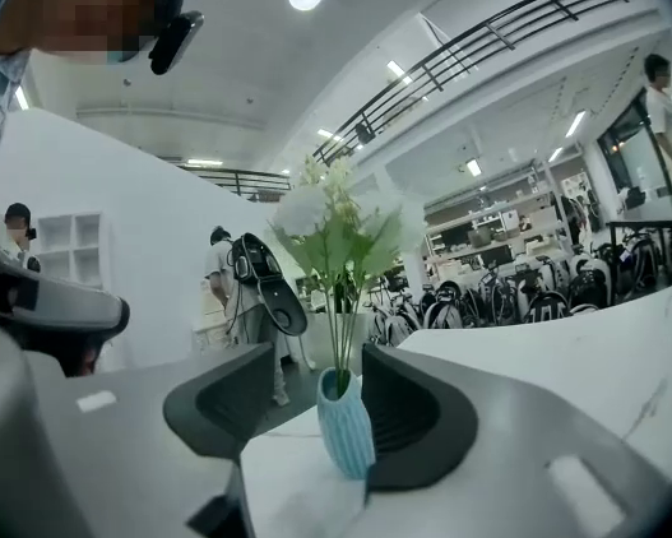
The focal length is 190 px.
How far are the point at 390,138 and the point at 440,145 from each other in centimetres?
81.6

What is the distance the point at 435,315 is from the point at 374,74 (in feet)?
18.28

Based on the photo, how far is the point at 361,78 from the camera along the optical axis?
11.558 ft

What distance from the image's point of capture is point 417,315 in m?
2.06

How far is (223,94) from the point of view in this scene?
3.19 metres

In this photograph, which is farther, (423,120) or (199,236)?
(423,120)

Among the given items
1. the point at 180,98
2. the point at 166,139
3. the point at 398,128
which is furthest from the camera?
the point at 166,139

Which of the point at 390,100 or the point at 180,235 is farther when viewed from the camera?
the point at 390,100

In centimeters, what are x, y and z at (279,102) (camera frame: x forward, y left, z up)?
(390.1, 143.8, 440.9)

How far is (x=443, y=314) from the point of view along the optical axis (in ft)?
5.03

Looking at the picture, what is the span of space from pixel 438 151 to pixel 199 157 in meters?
6.94

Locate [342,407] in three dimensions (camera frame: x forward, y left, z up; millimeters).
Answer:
(148, -7, -119)

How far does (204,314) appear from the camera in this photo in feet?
5.31

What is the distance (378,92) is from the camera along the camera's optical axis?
403.1 centimetres

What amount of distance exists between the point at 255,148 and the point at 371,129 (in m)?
4.51

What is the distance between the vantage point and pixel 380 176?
107.63 inches

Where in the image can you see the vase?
(344, 427)

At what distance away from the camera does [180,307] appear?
1.46 m
